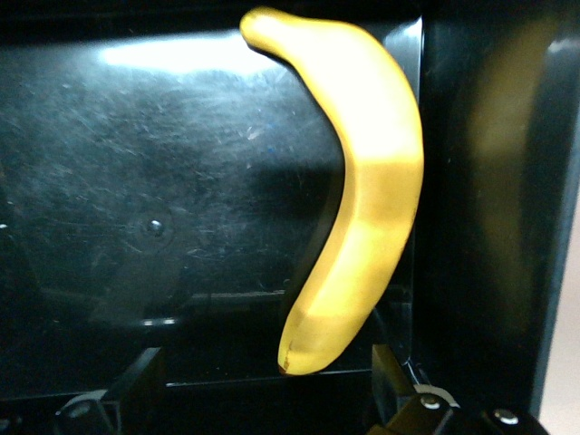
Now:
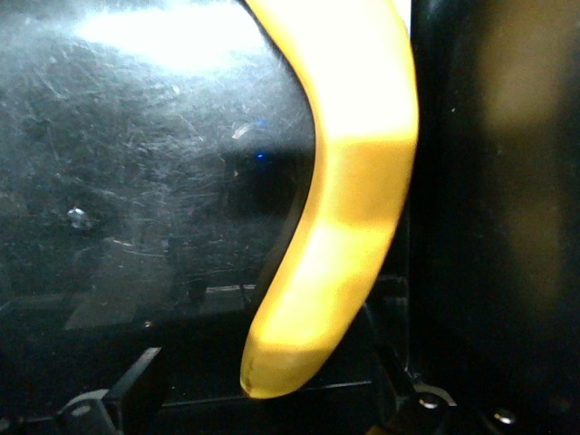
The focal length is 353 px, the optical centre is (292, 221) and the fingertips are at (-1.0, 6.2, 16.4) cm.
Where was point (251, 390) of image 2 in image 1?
[288, 365]
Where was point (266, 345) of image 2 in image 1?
[312, 320]
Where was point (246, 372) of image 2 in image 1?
[285, 350]
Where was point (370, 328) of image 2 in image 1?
[378, 326]
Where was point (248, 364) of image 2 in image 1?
[288, 343]
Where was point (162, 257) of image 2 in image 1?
[219, 261]
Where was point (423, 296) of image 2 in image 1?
[424, 299]
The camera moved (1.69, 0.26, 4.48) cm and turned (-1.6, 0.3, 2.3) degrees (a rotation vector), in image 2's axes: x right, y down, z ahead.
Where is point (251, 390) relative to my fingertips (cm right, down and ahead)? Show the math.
In image 1: (288, 365)
Lens distortion: small
Without the rotation = (288, 365) rotated by (1.6, -0.3, -2.3) degrees = (292, 354)
Parallax in x = 292 - 251 = 41 px
Pixels from centre = 292 - 292 = 0 px
Depth = (focal length * move right - pixels from centre * move ahead) / parallax = (353 * 1.69 - 0 * 4.48) / 41 = (596.57 - 0) / 41 = 596.57 / 41 = 14.6 cm
Right of the camera = (x - centre x) * depth / focal length = (251 - 292) * 14.6 / 353 = -1.7 cm
Down from the camera = (y - centre y) * depth / focal length = (390 - 221) * 14.6 / 353 = 7.0 cm
From the fingertips = (right, down, depth) - fingertips = (-1.7, 7.0, 14.6) - (-1.0, 6.2, 16.4) = (-0.7, 0.8, -1.8) cm
Between the fingers? yes
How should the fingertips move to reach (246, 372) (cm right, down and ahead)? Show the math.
In image 1: (285, 350)
Lens distortion: small
Without the rotation = (285, 350) rotated by (1.6, -0.3, -2.3) degrees = (288, 339)
Parallax in x = 288 - 246 = 42 px
Pixels from centre = 288 - 292 = -4 px
Depth = (focal length * move right - pixels from centre * move ahead) / parallax = (353 * 1.69 - (-4) * 4.48) / 42 = (596.57 - (-17.92)) / 42 = 614.49 / 42 = 14.6 cm
Right of the camera = (x - centre x) * depth / focal length = (246 - 292) * 14.6 / 353 = -1.9 cm
Down from the camera = (y - centre y) * depth / focal length = (372 - 221) * 14.6 / 353 = 6.2 cm
From the fingertips = (right, down, depth) - fingertips = (-1.9, 6.2, 14.6) - (-1.0, 6.2, 16.4) = (-0.9, 0.0, -1.8) cm
Between the fingers? yes
